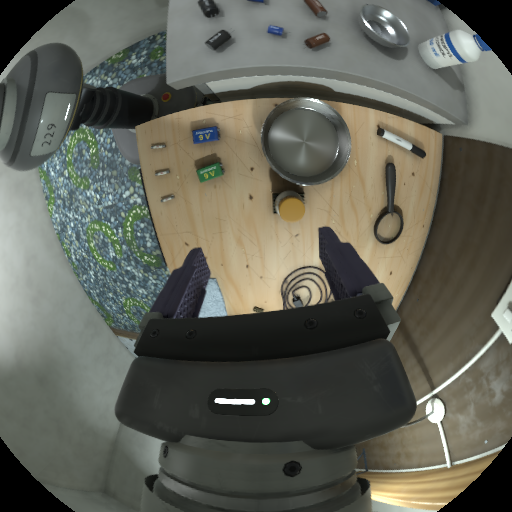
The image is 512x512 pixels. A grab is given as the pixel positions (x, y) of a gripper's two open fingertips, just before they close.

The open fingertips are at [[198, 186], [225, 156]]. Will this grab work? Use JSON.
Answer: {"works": true}

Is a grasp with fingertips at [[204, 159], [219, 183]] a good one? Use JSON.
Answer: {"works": true}

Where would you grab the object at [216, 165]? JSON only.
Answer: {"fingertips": [[207, 159], [215, 183]]}

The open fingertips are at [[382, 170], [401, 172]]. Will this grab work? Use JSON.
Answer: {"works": false, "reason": "off_balance"}

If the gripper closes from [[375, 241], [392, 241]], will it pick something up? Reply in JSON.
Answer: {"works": false, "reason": "slips"}

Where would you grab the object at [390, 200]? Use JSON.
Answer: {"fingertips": [[381, 203], [398, 206]]}

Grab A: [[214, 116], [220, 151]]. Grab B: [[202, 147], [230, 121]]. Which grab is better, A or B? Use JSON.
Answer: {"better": "A", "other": "slips"}

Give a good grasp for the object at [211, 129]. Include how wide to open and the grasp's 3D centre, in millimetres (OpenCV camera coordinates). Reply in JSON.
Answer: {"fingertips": [[206, 123], [209, 147]], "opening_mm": 47, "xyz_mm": [-85, -214, 280]}

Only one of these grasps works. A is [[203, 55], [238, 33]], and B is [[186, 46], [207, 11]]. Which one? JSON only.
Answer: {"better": "A", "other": "misses"}

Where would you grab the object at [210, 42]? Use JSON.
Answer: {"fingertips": [[194, 56], [244, 32]]}

